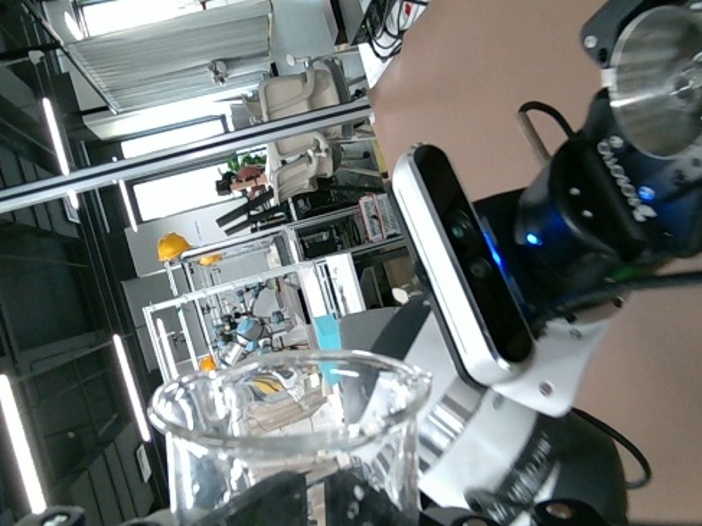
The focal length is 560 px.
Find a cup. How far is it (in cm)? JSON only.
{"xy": [293, 464], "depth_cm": 9.2}
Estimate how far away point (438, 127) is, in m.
0.994
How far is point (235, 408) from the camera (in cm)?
12.0
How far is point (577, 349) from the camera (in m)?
0.223
